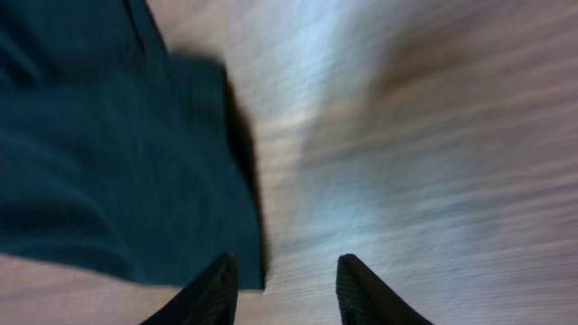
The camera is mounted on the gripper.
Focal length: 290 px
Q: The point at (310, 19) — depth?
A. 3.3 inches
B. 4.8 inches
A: B
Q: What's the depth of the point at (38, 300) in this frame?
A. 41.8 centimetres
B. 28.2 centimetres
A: B
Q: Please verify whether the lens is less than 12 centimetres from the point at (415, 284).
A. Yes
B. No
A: B
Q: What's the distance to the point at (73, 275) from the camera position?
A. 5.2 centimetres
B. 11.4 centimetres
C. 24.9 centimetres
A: C
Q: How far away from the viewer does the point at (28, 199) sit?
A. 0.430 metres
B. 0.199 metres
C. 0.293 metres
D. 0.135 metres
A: B
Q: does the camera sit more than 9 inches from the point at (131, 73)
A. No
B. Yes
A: A
